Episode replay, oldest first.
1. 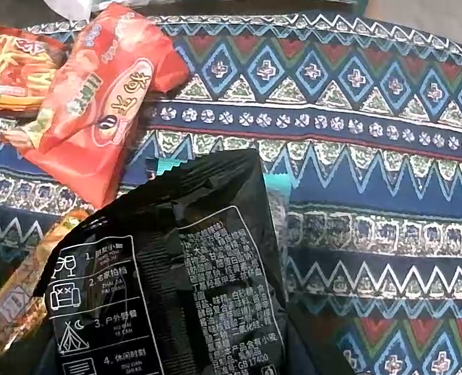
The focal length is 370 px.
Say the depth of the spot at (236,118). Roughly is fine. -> 272mm.
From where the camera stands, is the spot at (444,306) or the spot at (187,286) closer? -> The spot at (187,286).
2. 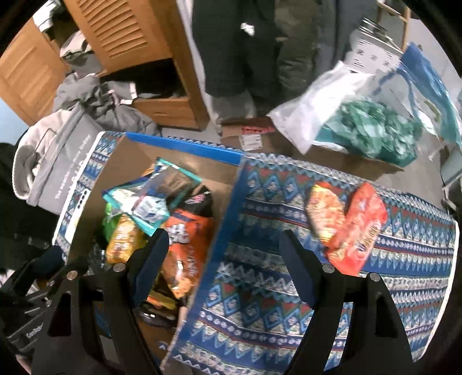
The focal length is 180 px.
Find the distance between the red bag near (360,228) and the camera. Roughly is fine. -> 209mm.
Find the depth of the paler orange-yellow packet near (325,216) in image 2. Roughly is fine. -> 210mm.
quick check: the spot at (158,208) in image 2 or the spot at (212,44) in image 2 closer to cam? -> The spot at (158,208) in image 2.
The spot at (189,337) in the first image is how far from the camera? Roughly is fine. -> 92mm.
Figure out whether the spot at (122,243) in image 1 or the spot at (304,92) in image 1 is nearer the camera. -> The spot at (122,243) in image 1.
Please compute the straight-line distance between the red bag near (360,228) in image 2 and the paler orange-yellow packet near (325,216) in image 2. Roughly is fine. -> 79mm.
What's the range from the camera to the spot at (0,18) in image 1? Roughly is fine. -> 598mm.
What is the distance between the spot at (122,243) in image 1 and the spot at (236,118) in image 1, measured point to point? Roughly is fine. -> 189mm.
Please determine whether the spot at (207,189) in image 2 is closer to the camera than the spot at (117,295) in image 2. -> No.
